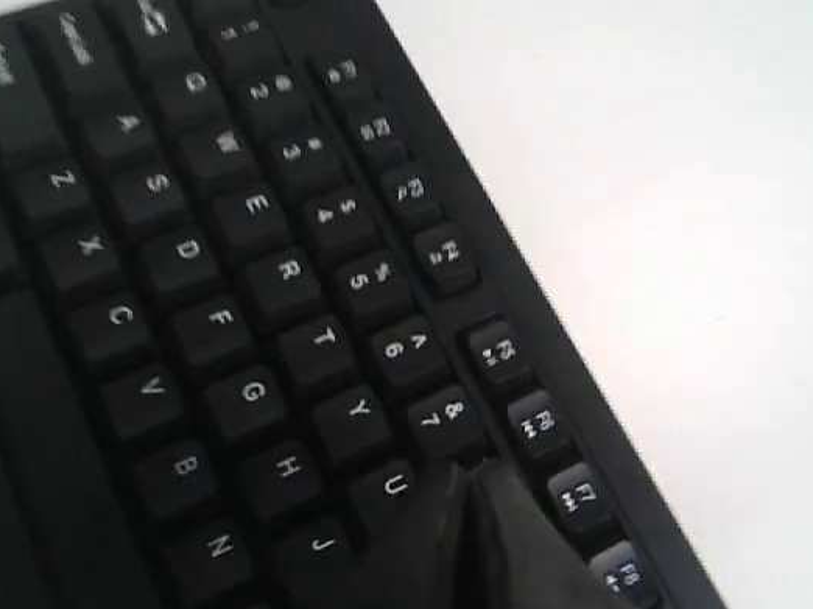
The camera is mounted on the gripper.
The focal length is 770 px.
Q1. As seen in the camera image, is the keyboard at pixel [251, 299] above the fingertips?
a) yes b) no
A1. a) yes

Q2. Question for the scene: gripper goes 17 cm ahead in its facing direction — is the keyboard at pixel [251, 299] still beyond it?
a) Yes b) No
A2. b) No

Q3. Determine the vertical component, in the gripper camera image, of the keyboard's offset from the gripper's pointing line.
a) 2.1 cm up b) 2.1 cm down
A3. a) 2.1 cm up

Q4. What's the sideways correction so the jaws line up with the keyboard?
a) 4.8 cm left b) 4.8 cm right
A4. a) 4.8 cm left

